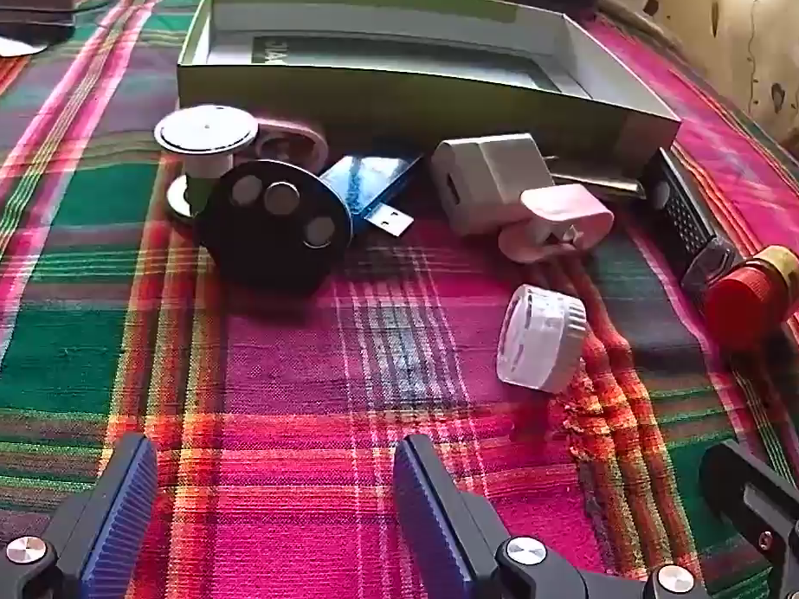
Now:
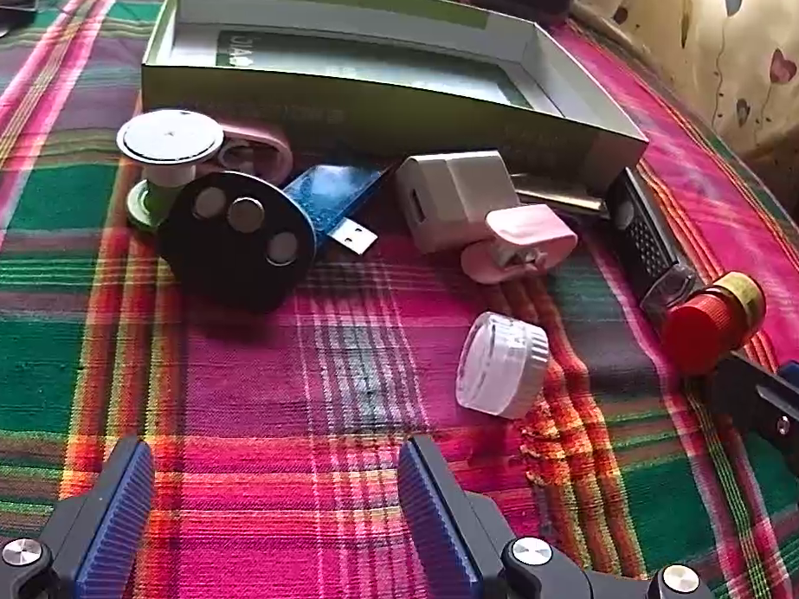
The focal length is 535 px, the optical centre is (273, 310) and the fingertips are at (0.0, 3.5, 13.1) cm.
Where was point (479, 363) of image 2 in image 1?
[516, 337]
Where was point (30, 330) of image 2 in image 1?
[73, 318]
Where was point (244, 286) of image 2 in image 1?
[283, 270]
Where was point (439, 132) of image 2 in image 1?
[473, 120]
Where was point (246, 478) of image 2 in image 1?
[284, 454]
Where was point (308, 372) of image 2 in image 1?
[348, 351]
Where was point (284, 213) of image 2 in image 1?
[320, 198]
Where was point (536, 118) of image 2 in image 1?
[566, 101]
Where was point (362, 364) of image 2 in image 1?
[401, 343]
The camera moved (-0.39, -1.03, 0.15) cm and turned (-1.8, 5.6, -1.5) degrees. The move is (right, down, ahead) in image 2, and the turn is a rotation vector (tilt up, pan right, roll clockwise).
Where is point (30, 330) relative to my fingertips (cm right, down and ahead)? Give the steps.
Same point in image 1: (73, 318)
Lens distortion: noticeable, but triangulation still works here
With the camera's turn undone = (73, 318) rotated by (1.8, -5.6, 1.5) degrees = (11, 295)
Disparity in y = 295 - 330 = -35 px
Pixels from centre = 295 - 310 = -15 px
Depth = (focal length * move down - pixels from centre * move ahead) / disparity = (535 * (-1.03) - (-15) * 0.15) / (-35) = (-551.05 - (-2.25)) / (-35) = -548.8 / (-35) = 15.7 cm
Right of the camera: about -7.7 cm
Down from the camera: about 0.6 cm
Offset = (right, down, depth) - fingertips = (-7.7, 0.6, 15.7) - (0.0, 3.5, 13.1) = (-7.7, -2.9, 2.6) cm
Between the fingers? no
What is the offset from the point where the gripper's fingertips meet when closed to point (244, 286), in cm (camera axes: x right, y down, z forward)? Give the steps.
Same point in image 1: (283, 270)
Lens distortion: small
With the camera's turn undone = (283, 270) rotated by (1.8, -5.6, 1.5) degrees = (232, 252)
Disparity in y = 252 - 286 = -34 px
Pixels from centre = 252 - 310 = -58 px
Depth = (focal length * move down - pixels from centre * move ahead) / disparity = (535 * (-1.03) - (-58) * 0.15) / (-34) = (-551.05 - (-8.7)) / (-34) = -542.35 / (-34) = 16.0 cm
Right of the camera = (x - centre x) * depth / focal length = (244 - 273) * 16.0 / 535 = -0.9 cm
Down from the camera = (y - centre y) * depth / focal length = (286 - 310) * 16.0 / 535 = -0.7 cm
Offset = (right, down, depth) - fingertips = (-0.9, -0.7, 16.0) - (0.0, 3.5, 13.1) = (-0.9, -4.2, 2.9) cm
Between the fingers? no
